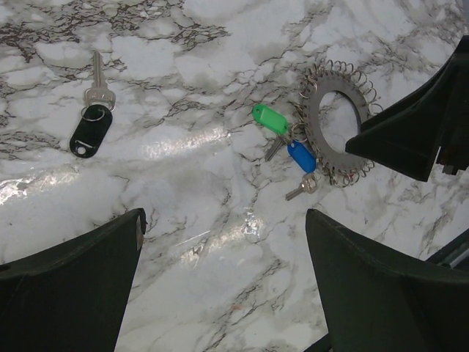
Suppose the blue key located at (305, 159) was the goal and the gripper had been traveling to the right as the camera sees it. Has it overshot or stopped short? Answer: stopped short
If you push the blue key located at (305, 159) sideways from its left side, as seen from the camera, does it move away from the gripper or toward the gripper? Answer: away from the gripper
